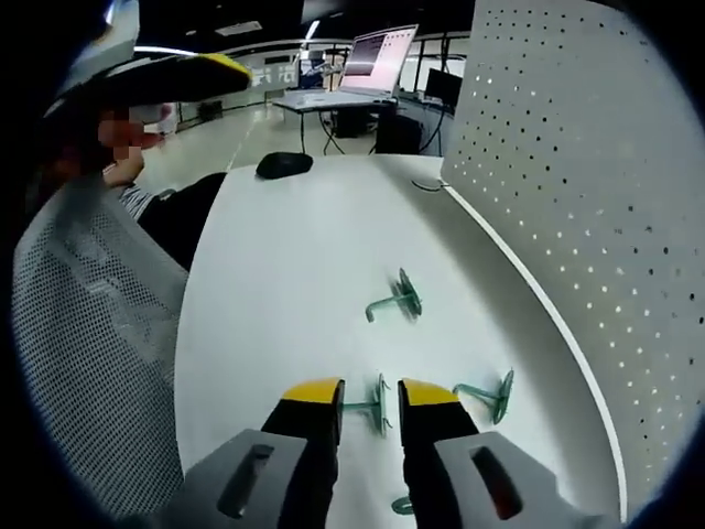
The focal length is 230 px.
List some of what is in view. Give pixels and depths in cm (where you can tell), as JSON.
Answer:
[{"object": "mounting plate", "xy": [584, 198]}, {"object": "dark computer mouse", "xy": [283, 165], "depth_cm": 33.9}, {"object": "green hook assembly", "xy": [371, 406], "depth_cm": 13.3}]

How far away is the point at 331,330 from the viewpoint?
0.579ft

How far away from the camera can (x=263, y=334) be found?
16.6cm

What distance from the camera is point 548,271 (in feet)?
0.670

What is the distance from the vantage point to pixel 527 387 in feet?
0.484

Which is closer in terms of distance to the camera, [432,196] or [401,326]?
[401,326]

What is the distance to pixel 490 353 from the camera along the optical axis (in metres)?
0.171

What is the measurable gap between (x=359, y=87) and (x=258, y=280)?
66.8 cm

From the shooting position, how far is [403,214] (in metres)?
0.299

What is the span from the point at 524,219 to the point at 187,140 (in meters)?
5.592

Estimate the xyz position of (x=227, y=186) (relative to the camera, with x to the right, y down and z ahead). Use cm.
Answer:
(-23.6, -14.5, 32.5)

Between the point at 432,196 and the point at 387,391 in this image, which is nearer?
the point at 387,391

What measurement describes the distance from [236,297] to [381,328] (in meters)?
0.132

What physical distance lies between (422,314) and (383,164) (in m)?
0.332

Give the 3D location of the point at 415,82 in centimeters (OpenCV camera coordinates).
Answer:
(98.9, -382.7, 346.3)

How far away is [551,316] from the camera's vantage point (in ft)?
0.657

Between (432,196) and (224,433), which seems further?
(432,196)

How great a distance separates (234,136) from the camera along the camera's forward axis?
3.146 meters
